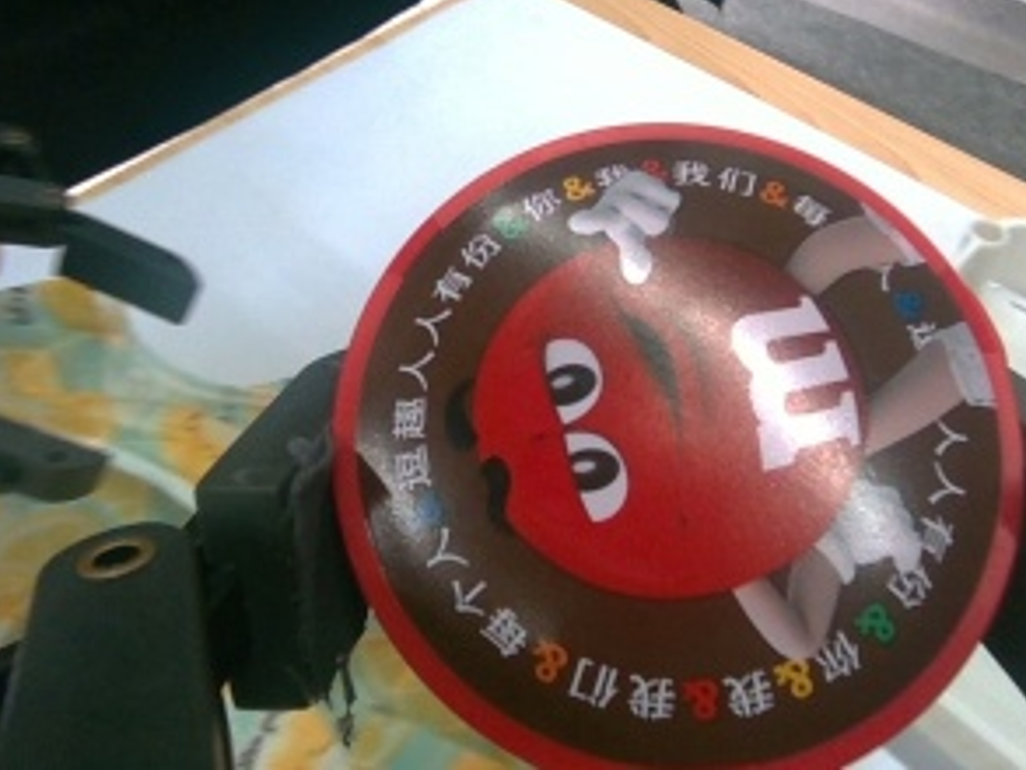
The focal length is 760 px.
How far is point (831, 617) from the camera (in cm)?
7.2
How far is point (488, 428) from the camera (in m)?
0.08
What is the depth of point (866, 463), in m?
0.08
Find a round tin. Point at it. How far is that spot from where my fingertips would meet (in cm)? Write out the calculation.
Where the fingertips would meet: at (643, 393), depth ~ 11.2 cm
Round tin: at (681, 456), depth ~ 7.6 cm
Ahead = object depth - fingertip depth = 7.6 - 11.2 = -3.6 cm
Right of the fingertips ~ 0.1 cm
Down from the fingertips ~ 0.4 cm
Distance = sqrt(ahead**2 + right**2 + down**2) = sqrt((-3.6)**2 + 0.1**2 + 0.4**2) = 3.6 cm
